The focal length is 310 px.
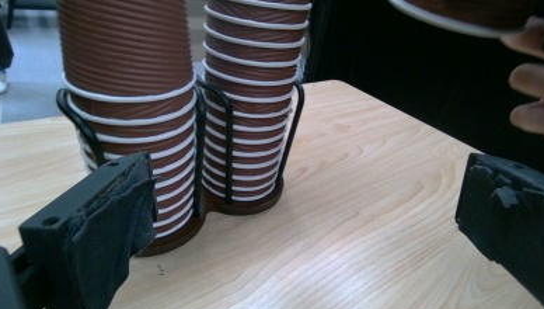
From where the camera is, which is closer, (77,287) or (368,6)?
(77,287)

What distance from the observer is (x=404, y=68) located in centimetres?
121.2

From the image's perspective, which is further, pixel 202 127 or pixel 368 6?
pixel 368 6

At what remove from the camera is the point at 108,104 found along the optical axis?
188 mm

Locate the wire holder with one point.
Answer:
[209, 122]

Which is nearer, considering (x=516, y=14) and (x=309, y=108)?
(x=516, y=14)

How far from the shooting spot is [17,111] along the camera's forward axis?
66.37 inches

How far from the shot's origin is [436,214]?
366 millimetres

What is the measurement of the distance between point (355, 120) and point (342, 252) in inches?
12.82

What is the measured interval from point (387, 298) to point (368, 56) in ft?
4.43

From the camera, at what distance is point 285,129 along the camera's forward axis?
310 millimetres

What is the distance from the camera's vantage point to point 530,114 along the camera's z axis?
190 mm

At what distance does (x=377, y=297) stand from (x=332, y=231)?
7.8cm

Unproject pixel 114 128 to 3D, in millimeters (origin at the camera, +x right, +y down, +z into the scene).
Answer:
(-102, -17, 196)

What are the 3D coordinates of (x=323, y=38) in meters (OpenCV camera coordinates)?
(0.273, -0.617, 1.624)

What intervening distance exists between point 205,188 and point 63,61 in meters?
0.17

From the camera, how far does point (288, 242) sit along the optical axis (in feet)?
0.97

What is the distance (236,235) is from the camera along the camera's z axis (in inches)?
11.64
